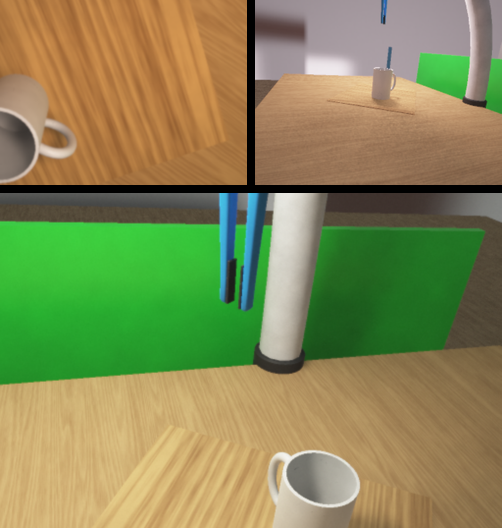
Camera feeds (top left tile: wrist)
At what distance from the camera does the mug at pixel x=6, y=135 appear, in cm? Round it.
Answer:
~39 centimetres
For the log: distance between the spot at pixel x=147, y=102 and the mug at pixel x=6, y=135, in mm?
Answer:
~168 millimetres
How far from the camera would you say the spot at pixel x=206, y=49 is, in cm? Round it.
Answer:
~41 centimetres
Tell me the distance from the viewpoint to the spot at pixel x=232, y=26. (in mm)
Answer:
~409 millimetres
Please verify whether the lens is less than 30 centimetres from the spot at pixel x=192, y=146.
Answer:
no
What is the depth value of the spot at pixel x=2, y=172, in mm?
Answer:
~322 millimetres
